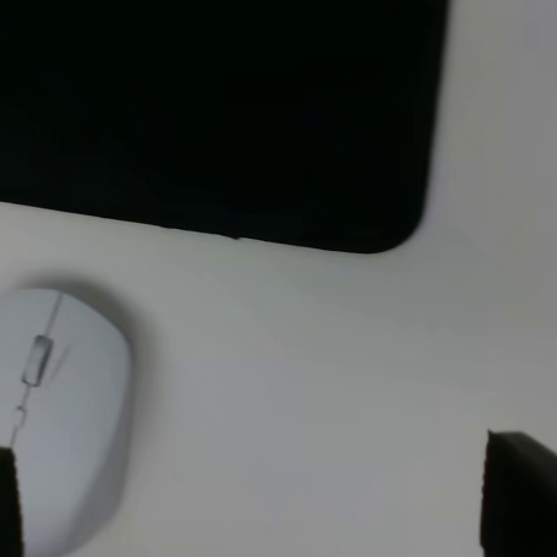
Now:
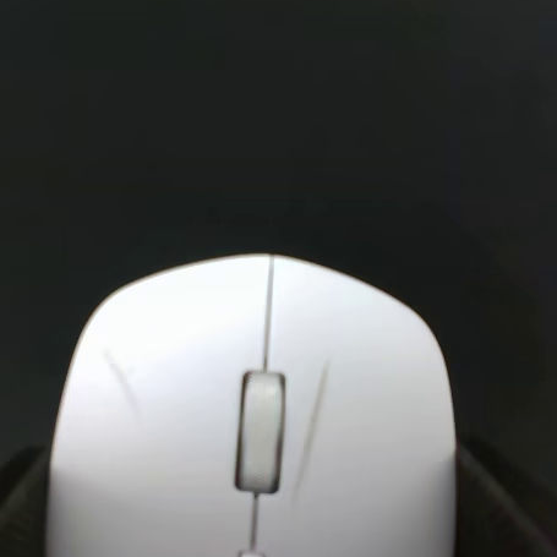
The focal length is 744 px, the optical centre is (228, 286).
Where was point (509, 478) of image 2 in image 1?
on the gripper
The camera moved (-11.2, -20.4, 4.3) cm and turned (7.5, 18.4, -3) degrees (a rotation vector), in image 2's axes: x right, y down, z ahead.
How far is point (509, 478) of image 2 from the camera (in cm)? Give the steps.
In image 1: it moves with the camera, so can't triangulate
Depth by eye ≈ 10.5 cm
